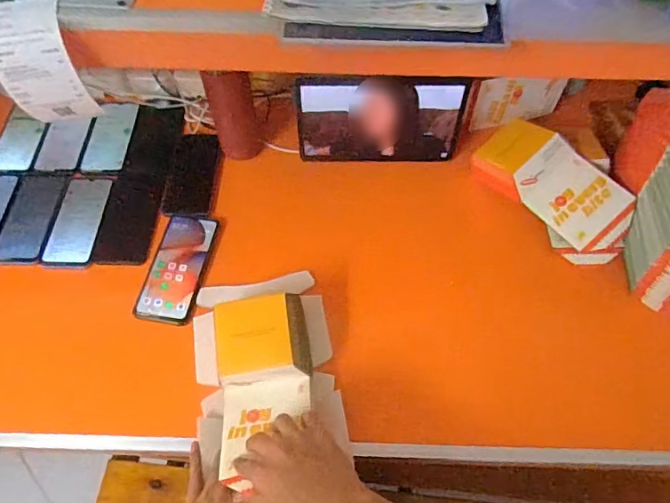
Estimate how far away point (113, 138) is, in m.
0.828
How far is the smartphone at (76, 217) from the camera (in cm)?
76.6
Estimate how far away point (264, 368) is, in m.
0.553
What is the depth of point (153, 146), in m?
0.826
